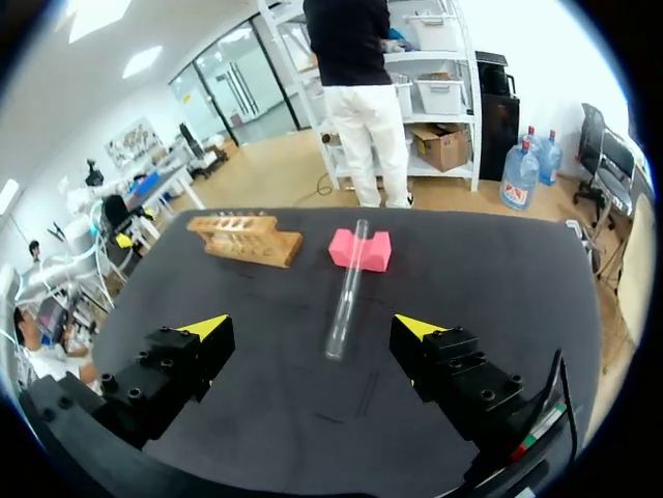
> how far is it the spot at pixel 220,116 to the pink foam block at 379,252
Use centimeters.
about 453.0 centimetres
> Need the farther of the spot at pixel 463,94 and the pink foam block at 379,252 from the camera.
the spot at pixel 463,94
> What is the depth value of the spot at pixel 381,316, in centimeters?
about 25.6 centimetres
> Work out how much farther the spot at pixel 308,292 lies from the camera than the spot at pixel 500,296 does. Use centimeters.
about 11.1 centimetres
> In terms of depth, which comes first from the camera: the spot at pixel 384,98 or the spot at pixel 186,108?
the spot at pixel 384,98
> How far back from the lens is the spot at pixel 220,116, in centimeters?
about 348.9 centimetres
